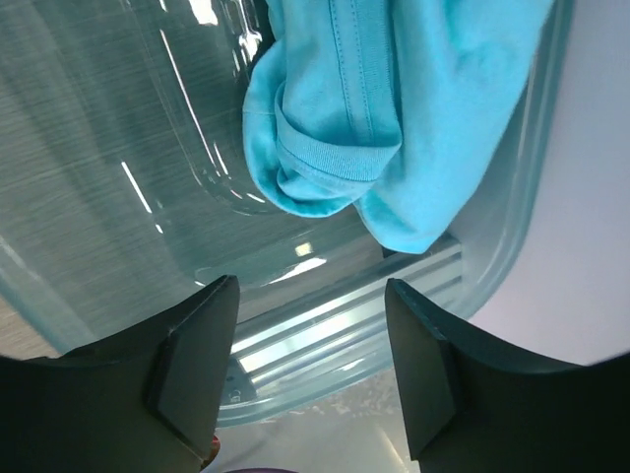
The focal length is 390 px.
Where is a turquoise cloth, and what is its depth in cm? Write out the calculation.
Pixel: (381, 101)
Edge pixels: (253, 74), (502, 132)
Apparent size = sqrt((502 - 253)^2 + (132 - 74)^2) = 256 px
Physical size: about 12.1 cm
Depth = focal length * physical size / apparent size = 390 * 12.1 / 256 = 18.4 cm
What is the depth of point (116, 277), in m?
0.242
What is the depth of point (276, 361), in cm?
33.3
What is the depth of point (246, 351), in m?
0.315
